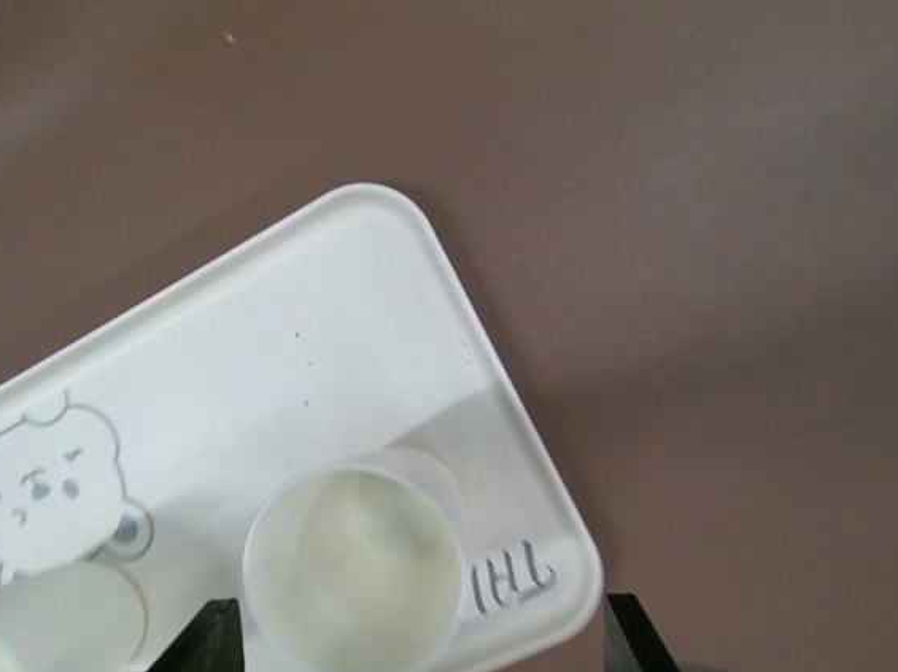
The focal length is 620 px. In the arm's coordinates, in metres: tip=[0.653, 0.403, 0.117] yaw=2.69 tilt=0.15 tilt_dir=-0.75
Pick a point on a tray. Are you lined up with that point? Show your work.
Tray: pixel (270, 366)
Going straight down, the gripper lands at: (476, 496)
Error right in the picture ≈ -0.095 m
Error up in the picture ≈ 0.061 m
Picture right, in the arm's axes = (cos(yaw), sin(yaw)) = (cos(2.69), sin(2.69)) = (-0.900, 0.436)
Picture up, in the arm's axes = (-sin(yaw), cos(yaw)) = (-0.436, -0.900)
Move = error right * picture right + error up * picture up = -0.095 * (-0.900, 0.436) + 0.061 * (-0.436, -0.900) = (0.059, -0.096) m
New position = tip + move = (0.653, 0.403) + (0.059, -0.096) = (0.712, 0.307) m
Length of the move = sqrt(0.059^2 + (-0.096)^2) = 0.113 m
Lined up (within 0.02 m)? 0.113 >= 0.02, so no
